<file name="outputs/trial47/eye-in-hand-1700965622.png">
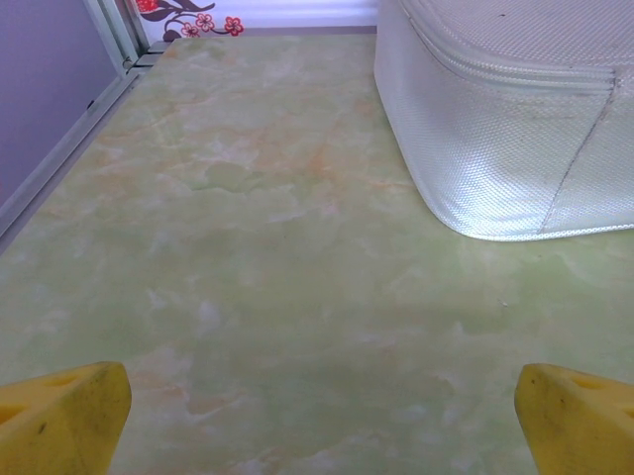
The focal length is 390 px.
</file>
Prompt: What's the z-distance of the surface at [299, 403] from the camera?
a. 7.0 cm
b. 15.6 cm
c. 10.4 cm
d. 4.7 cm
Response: b

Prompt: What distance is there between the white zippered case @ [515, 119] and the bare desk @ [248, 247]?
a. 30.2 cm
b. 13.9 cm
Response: b

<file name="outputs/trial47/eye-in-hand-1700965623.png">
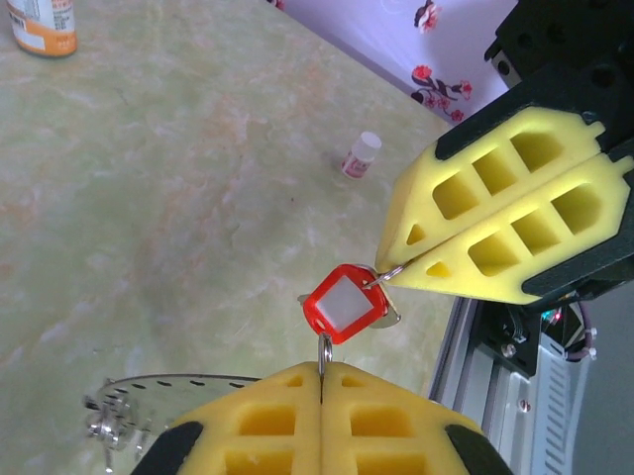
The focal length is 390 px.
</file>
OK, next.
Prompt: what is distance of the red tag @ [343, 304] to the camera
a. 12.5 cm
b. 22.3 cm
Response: a

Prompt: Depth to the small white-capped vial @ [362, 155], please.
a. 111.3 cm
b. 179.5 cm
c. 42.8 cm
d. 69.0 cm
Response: c

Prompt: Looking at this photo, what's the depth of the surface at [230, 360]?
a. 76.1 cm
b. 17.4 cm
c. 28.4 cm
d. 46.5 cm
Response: c

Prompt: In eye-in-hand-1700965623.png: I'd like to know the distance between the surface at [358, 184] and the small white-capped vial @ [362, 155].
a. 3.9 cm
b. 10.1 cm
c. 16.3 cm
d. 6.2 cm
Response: a

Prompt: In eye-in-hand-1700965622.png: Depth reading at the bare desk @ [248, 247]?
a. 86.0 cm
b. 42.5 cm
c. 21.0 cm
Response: c

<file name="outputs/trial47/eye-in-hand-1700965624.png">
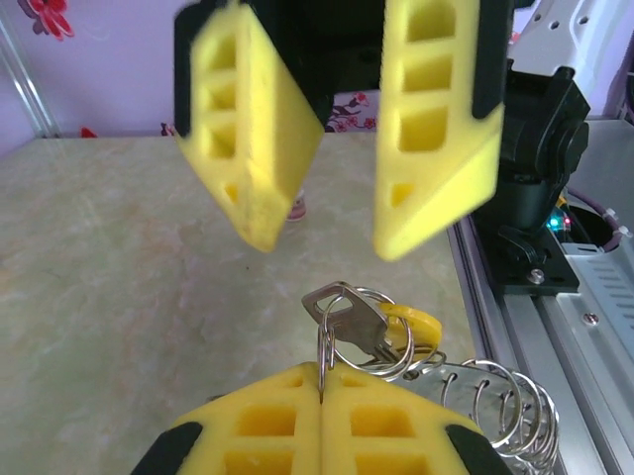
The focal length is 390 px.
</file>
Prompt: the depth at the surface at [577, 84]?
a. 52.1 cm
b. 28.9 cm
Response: b

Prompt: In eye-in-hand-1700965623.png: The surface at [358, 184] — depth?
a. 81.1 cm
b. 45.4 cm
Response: b

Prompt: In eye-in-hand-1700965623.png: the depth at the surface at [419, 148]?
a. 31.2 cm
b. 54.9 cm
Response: b

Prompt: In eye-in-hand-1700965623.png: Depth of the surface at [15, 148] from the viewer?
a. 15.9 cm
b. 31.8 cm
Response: b

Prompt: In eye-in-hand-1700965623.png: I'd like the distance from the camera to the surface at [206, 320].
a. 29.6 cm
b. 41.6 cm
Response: a

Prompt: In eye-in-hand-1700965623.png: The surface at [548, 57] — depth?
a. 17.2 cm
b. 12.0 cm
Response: b

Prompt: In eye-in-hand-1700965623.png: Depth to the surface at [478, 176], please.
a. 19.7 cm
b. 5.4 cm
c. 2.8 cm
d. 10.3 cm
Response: d

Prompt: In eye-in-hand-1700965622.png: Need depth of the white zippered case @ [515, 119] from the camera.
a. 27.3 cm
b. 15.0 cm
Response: b

